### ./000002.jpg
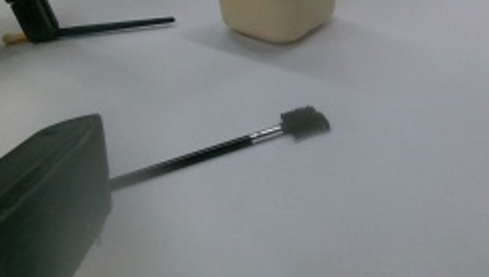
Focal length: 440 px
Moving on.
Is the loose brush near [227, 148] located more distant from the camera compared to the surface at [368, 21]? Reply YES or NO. NO.
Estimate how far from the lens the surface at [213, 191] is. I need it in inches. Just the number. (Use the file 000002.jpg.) 9.6
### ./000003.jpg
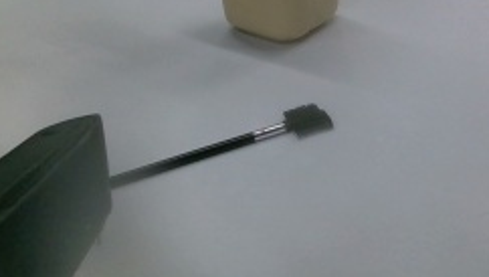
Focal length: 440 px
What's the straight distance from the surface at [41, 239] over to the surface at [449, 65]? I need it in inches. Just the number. 12.2
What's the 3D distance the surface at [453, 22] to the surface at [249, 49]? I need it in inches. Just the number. 7.0
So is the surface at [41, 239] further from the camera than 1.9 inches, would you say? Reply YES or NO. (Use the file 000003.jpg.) YES.
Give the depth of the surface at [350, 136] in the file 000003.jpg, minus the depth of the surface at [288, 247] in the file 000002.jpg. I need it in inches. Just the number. 2.1
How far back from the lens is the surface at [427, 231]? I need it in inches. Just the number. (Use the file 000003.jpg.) 8.0
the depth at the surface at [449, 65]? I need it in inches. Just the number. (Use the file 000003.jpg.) 12.2
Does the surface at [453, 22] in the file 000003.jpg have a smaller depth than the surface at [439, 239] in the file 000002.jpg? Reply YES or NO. NO.
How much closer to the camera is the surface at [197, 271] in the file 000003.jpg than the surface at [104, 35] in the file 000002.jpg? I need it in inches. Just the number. 8.1
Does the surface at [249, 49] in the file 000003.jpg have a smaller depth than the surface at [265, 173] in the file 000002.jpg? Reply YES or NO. NO.
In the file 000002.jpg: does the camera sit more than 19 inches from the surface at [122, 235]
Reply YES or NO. NO.
